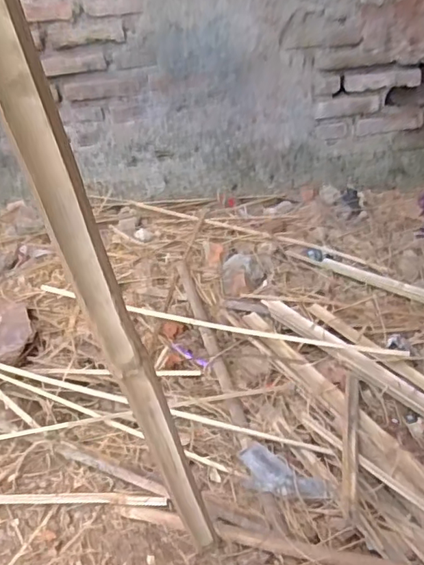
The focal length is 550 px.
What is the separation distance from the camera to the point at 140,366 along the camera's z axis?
570 mm

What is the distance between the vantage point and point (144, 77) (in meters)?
1.634

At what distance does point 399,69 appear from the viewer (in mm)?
1601

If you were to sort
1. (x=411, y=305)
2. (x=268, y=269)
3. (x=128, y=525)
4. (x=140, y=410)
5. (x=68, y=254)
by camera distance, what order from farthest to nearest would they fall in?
(x=268, y=269), (x=411, y=305), (x=128, y=525), (x=140, y=410), (x=68, y=254)

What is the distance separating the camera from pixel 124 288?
145.5 centimetres

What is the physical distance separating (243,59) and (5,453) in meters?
1.184

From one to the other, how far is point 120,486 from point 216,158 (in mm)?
1090

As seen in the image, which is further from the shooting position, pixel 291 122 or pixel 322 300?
pixel 291 122

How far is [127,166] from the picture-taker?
5.855ft

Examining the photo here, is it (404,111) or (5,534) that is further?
(404,111)

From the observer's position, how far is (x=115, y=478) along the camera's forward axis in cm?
102.0

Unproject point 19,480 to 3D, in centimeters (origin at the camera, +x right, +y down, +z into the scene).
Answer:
(-38.3, 39.5, 106.3)

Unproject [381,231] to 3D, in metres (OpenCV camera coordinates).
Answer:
(0.495, -0.144, 1.612)

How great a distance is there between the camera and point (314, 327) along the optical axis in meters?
1.288

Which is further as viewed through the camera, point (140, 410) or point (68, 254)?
point (140, 410)

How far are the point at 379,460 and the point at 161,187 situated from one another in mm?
1165

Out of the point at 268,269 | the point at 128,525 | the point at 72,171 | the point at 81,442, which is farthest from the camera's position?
the point at 268,269

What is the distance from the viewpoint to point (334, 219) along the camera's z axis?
169.5cm

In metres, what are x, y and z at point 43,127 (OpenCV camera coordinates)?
(-0.115, -0.105, 0.397)

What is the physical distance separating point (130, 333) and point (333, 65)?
1340mm

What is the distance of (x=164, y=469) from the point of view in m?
0.717

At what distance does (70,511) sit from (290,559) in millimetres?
417

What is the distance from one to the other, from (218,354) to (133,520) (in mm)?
405
